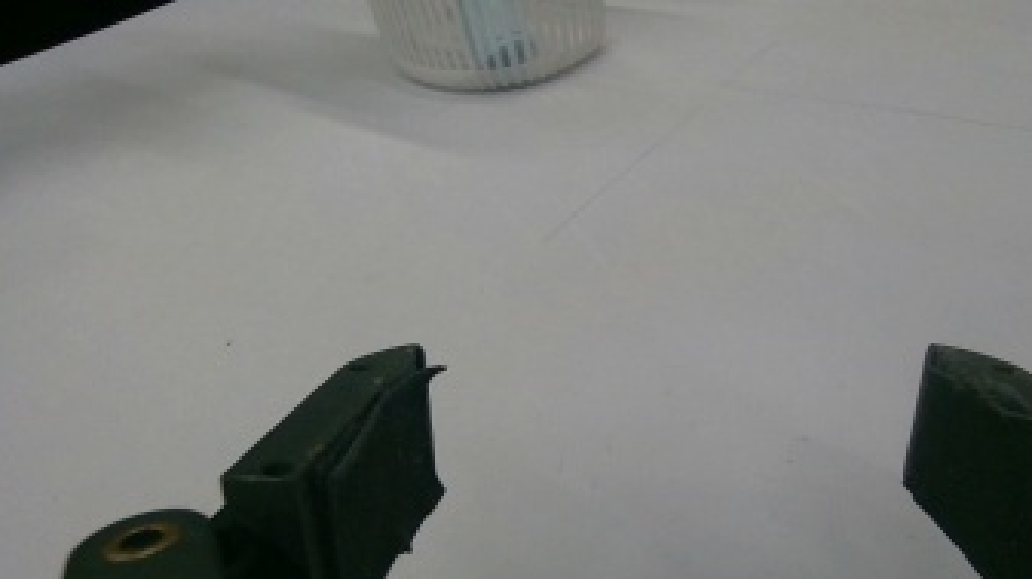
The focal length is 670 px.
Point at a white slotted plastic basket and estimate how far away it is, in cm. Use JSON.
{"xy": [467, 44], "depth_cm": 31.0}
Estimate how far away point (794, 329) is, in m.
0.190
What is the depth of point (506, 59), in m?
0.319
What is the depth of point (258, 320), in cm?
22.4
